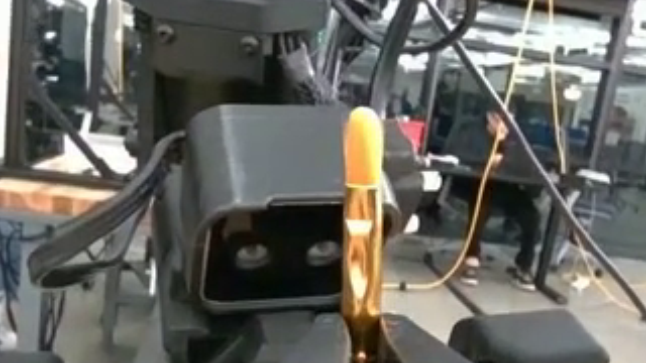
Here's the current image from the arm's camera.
| camera range to the spot at (404, 198) | 0.17 metres |
| camera range to the spot at (7, 113) | 1.63 metres |
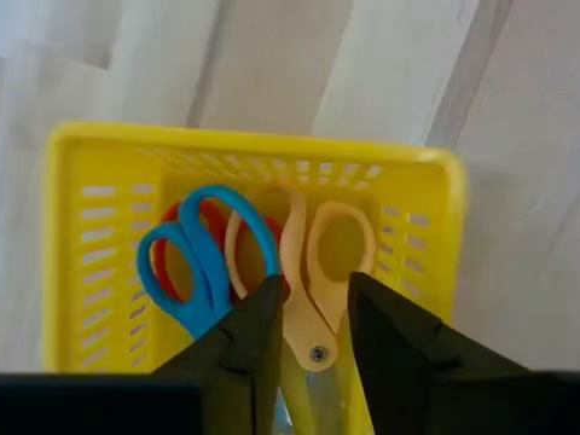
| camera range to the spot at (98, 250) | 0.13 metres |
| camera range to the spot at (82, 214) | 0.12 metres |
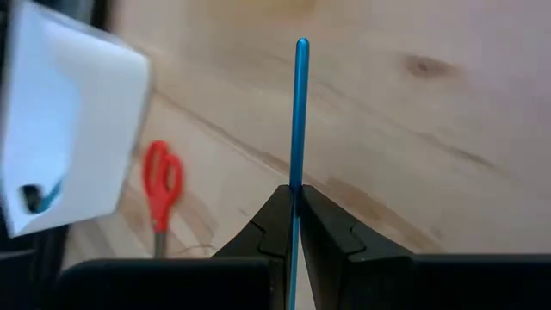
| camera range to the spot at (396, 97) | 0.13 metres |
| camera range to the spot at (305, 163) | 0.16 metres |
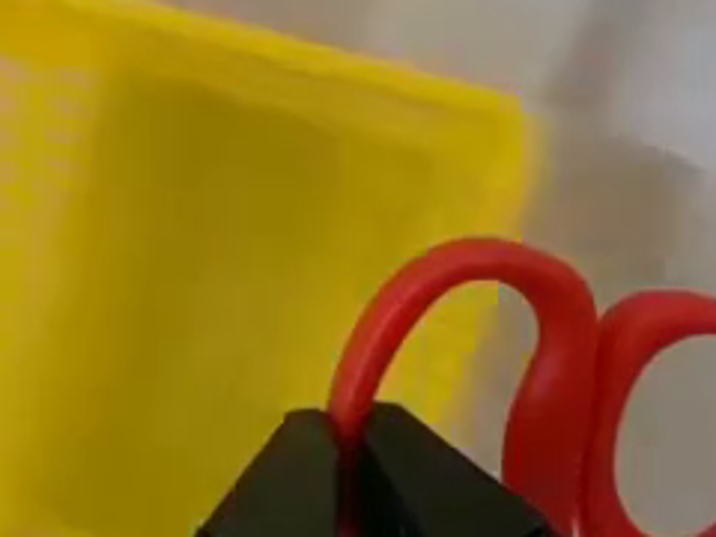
| camera range to the spot at (639, 398) | 0.23 metres |
| camera range to the spot at (177, 275) | 0.24 metres |
